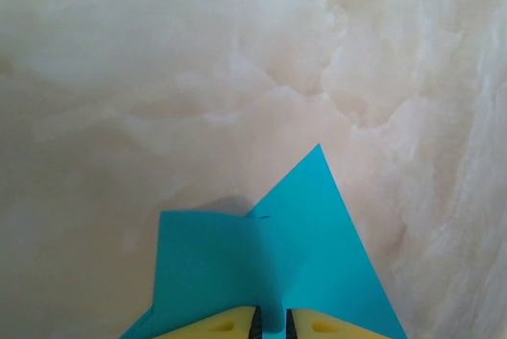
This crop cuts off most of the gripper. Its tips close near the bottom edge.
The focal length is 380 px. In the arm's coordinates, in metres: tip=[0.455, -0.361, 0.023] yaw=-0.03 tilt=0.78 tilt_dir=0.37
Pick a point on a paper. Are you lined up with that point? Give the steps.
Paper: pixel (257, 252)
Spot straight below the gripper: (263, 320)
Gap right in the image ≈ -0.002 m
Gap up in the image ≈ 0.019 m
Image right, in the arm's axes = (cos(yaw), sin(yaw)) = (cos(-0.03), sin(-0.03)) = (1.000, -0.030)
Image up, in the arm's axes = (-sin(yaw), cos(yaw)) = (0.030, 1.000)
Move = gap right · image right + gap up · image up = -0.002 · (1.000, -0.030) + 0.019 · (0.030, 1.000) = (-0.001, 0.019) m
Target = tip + move = (0.455, -0.361) + (-0.001, 0.019) = (0.454, -0.342) m
Distance to move = √((-0.001)² + 0.019²) = 0.019 m
Lined up (within 0.02 m)? 0.019 < 0.02, so yes
